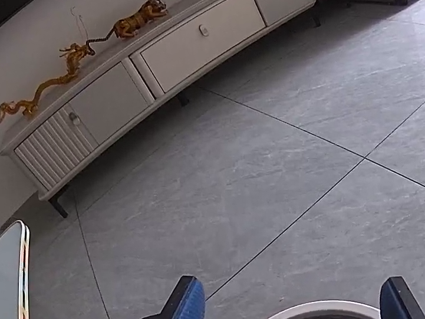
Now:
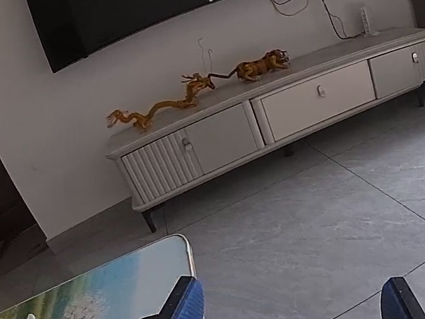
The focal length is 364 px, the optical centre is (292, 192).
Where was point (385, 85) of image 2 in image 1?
[274, 10]
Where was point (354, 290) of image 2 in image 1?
[258, 233]
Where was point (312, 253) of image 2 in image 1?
[212, 202]
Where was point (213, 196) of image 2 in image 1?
[115, 165]
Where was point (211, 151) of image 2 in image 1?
[100, 120]
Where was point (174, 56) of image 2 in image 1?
[49, 33]
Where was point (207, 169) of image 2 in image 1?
[101, 139]
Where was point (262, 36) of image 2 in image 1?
out of view
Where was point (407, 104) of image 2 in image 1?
[303, 26]
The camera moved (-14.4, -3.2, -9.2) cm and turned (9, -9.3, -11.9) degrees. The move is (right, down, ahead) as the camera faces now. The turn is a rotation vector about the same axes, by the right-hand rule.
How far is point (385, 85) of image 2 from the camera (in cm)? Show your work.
In image 1: (274, 10)
Lens distortion: too large to triangulate
Depth by eye ≈ 171.5 cm
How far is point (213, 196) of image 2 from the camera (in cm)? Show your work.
In image 1: (115, 165)
Lens distortion: too large to triangulate
Depth by eye ≈ 164.3 cm
